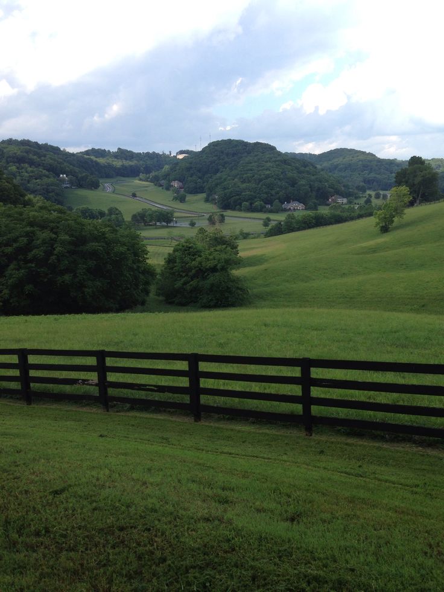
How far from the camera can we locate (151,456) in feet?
22.1

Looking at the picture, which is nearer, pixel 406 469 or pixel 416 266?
pixel 406 469

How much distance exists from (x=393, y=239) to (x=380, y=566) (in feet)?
223

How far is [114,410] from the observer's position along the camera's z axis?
34.2ft

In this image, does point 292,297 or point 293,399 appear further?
point 292,297

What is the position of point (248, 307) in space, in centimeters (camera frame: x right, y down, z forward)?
(279, 119, 4538)

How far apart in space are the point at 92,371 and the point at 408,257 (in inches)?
2019

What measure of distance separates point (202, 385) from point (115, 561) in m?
7.53

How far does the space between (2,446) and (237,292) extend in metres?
42.4

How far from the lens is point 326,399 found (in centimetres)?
791

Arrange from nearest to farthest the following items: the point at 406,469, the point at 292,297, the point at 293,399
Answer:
the point at 406,469, the point at 293,399, the point at 292,297

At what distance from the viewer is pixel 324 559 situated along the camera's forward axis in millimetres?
3979

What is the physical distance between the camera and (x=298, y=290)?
4784 cm

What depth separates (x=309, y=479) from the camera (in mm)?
5840

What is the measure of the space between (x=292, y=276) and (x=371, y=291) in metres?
14.8

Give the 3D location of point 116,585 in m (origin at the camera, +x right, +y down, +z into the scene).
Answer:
(-0.94, 2.57, 3.88)

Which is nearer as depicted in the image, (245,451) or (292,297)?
(245,451)

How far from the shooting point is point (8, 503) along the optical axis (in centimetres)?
507

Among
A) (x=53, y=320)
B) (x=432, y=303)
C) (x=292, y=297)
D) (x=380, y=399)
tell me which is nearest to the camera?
(x=380, y=399)

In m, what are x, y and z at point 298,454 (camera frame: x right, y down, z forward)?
(1.25, 2.57, 7.08)

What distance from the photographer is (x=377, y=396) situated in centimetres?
996

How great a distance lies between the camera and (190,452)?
7.16 m

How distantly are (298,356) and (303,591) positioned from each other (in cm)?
1162
